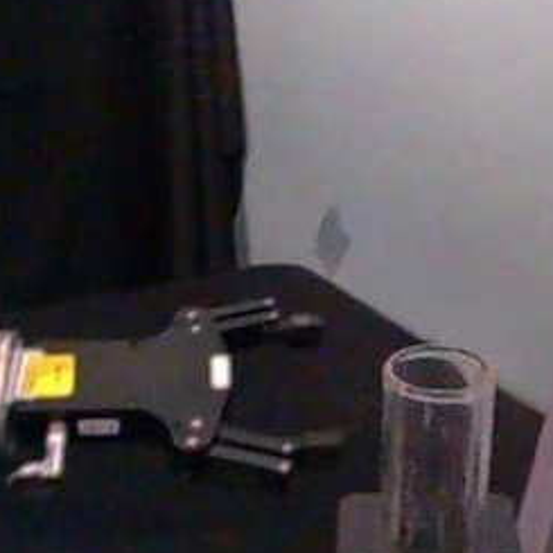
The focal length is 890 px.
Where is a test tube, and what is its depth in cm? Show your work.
Position in the image: (439, 418)
Opposite edges: (387, 523), (479, 523)
Span in the image = 479 - 387 = 92 px
Physical span ≈ 1.4 cm
Depth = focal length · physical span / span in the image = 890 · 1.4 / 92 = 13.5 cm
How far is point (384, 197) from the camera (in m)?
0.807
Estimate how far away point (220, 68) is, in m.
1.000
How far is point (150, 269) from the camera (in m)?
1.054
